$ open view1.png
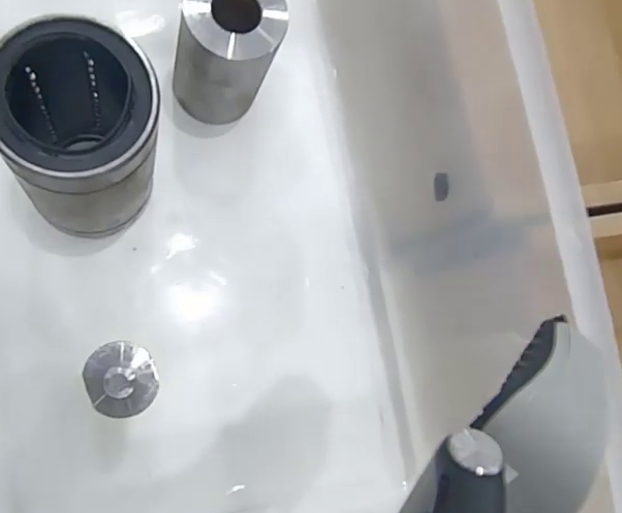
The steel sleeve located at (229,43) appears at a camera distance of 17.5 centimetres.
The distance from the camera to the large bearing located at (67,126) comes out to 18.2 centimetres.
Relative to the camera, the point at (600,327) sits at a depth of 14.3 centimetres.
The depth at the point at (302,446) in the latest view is 21.0 centimetres.
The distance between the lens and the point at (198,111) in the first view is 21.3 centimetres.
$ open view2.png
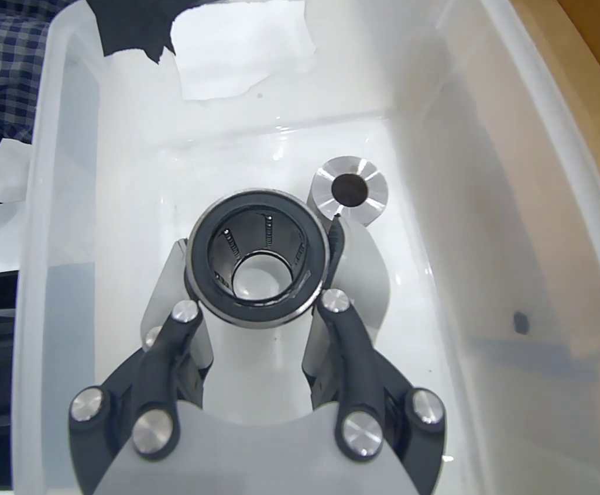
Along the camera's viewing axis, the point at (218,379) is 16.3 centimetres out.
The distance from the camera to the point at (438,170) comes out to 16.8 centimetres.
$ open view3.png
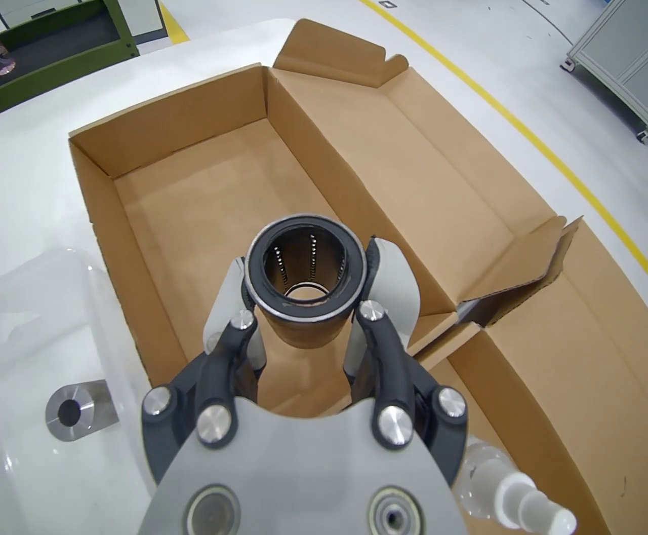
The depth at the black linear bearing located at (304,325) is 9.5 centimetres.
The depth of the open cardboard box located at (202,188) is 27.5 centimetres.
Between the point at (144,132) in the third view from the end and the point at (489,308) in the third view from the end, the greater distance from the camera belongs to the point at (489,308) in the third view from the end.
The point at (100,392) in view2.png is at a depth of 6.5 centimetres.
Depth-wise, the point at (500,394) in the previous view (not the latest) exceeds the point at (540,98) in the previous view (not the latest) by 4.0 centimetres.
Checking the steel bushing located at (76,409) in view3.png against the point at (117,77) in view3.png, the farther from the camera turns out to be the point at (117,77) in view3.png.
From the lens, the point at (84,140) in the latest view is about 22.0 centimetres away.
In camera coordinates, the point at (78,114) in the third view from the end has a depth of 17.7 centimetres.
